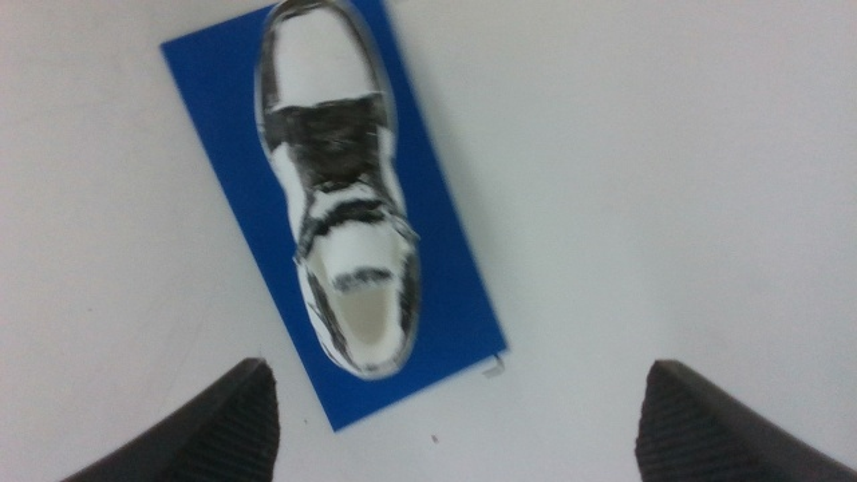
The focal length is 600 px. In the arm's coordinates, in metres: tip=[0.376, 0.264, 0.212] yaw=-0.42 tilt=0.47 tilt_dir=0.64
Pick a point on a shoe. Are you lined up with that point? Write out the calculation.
Shoe: at (338, 201)
Spot straight below the gripper: (375, 348)
Offset right in the picture ≈ -0.016 m
Offset up in the picture ≈ 0.052 m
Picture right, in the arm's axes = (cos(yaw), sin(yaw)) = (cos(-0.42), sin(-0.42)) = (0.913, -0.408)
Picture up, in the arm's axes = (-sin(yaw), cos(yaw)) = (0.408, 0.913)
Move = offset right · picture right + offset up · picture up = -0.016 · (0.913, -0.408) + 0.052 · (0.408, 0.913) = (0.007, 0.054) m
Goal = tip + move = (0.376, 0.264) + (0.007, 0.054) = (0.383, 0.318) m
Length of the move = √(0.007² + 0.054²) = 0.054 m
Lined up (within 0.02 m)? 0.054 ≥ 0.02, so no
